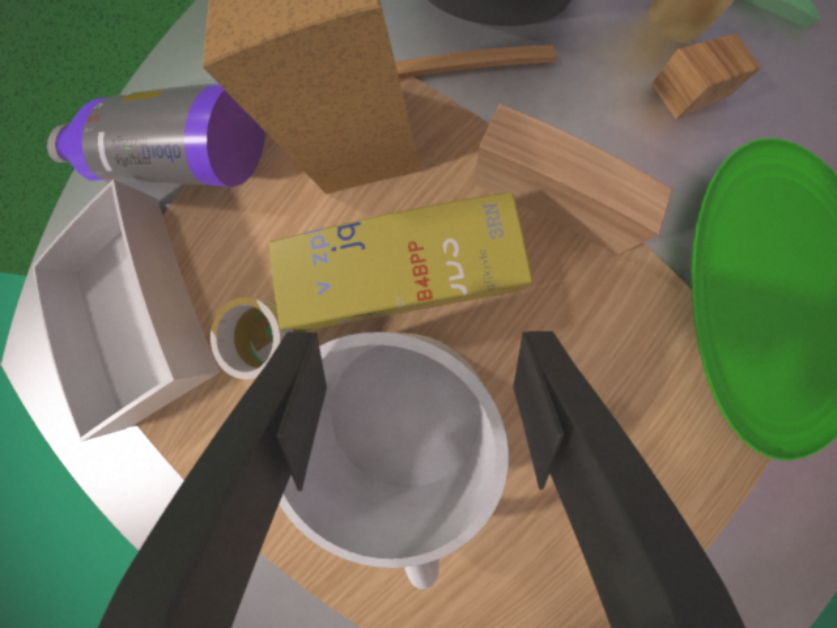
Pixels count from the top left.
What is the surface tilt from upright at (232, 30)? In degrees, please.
90°
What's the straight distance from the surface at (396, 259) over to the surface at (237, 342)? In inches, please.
4.0 in
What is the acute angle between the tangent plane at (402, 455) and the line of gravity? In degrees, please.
90°
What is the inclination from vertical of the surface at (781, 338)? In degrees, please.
90°
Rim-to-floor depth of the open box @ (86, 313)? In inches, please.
1.7 in
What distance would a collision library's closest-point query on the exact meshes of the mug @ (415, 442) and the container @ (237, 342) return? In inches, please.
0.8 in
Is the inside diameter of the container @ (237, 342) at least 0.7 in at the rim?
yes
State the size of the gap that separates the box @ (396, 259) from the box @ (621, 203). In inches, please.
0.4 in
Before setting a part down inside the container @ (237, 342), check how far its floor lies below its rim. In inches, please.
1.3 in
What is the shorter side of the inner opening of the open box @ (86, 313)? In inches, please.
3.7 in
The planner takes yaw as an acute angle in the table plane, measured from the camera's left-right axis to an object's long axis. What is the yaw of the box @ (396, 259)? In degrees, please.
10°
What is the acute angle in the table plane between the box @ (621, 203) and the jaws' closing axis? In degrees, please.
25°
